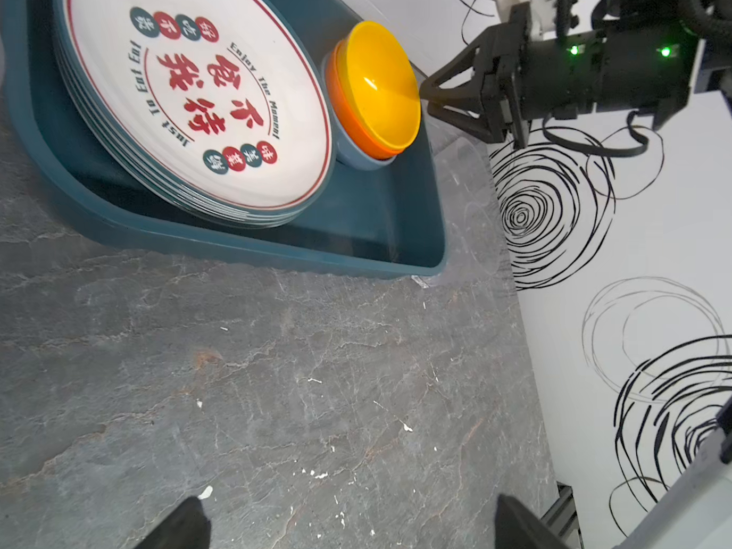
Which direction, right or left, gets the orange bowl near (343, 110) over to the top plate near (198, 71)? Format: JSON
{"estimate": "left"}
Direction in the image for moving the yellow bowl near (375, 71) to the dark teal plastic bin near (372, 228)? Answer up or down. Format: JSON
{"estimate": "down"}
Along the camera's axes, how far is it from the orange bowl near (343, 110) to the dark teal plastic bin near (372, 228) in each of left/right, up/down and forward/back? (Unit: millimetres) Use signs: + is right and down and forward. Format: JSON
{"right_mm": 31, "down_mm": 86, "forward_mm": 81}
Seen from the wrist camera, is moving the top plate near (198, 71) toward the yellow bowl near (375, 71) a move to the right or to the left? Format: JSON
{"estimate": "right"}
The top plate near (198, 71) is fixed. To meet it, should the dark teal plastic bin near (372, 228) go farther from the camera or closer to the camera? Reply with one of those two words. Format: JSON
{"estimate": "closer"}
